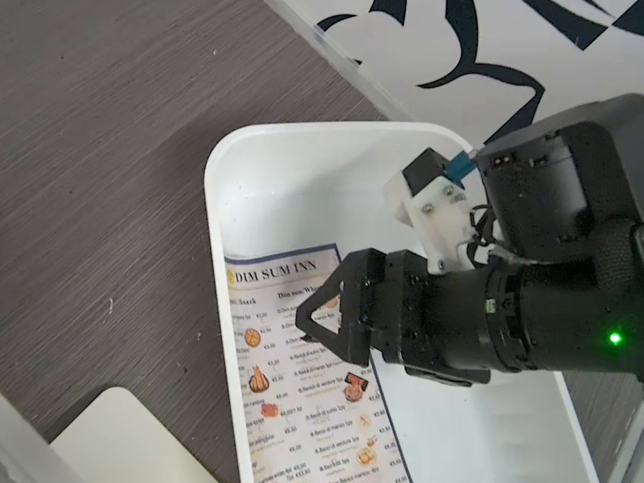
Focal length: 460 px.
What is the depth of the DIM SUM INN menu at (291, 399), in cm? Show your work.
Real span: about 11.4 cm
Endpoints: (243, 408), (379, 385)
Span in pixels = sqrt((379 - 243)^2 + (408 - 385)^2) = 138 px
Distance = focal length * real span / span in pixels = 460 * 11.4 / 138 = 38.0 cm
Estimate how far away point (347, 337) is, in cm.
28.7
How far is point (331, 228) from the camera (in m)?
0.42
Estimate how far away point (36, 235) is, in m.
0.37
